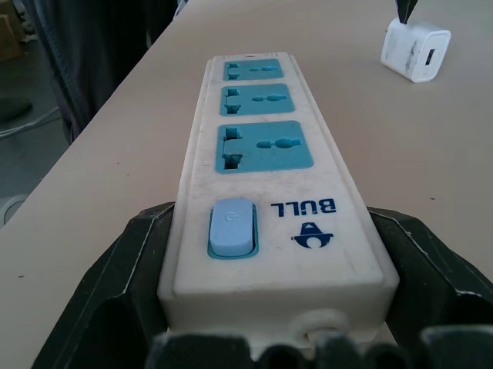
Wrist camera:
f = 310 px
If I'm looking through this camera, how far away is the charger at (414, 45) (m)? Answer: ~0.225 m
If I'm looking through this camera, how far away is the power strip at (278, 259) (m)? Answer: ~0.072 m
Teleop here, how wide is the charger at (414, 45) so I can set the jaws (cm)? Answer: ~4.6 cm
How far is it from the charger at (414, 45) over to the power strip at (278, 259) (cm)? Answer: ~22.9 cm
